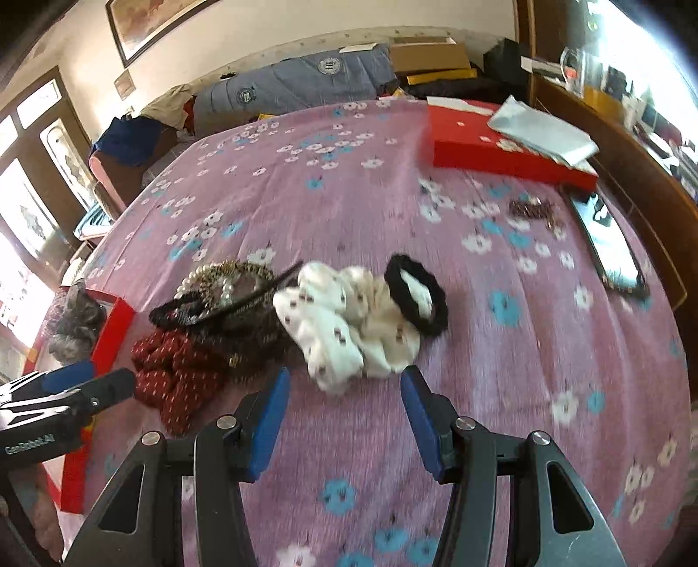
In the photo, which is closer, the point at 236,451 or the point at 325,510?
the point at 236,451

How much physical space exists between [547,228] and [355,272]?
20.5 cm

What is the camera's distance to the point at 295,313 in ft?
0.436

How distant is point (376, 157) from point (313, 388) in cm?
28.7

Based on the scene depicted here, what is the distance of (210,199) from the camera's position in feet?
1.075

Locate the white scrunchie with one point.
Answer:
(345, 323)

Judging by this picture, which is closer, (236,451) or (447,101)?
(236,451)

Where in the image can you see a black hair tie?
(419, 292)

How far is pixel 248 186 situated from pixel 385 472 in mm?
356

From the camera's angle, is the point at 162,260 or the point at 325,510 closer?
the point at 325,510

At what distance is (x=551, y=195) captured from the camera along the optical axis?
8.98 inches

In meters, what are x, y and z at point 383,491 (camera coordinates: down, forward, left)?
(0.105, 0.120, -0.021)

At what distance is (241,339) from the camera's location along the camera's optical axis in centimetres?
15.4

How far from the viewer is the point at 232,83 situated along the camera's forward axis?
1.201 m

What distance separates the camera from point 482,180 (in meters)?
0.254

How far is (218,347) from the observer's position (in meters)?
0.155

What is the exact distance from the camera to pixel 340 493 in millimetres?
123

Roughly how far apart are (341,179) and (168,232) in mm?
245

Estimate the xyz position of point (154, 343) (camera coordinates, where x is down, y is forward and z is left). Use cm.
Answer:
(3.2, 16.6, 14.6)
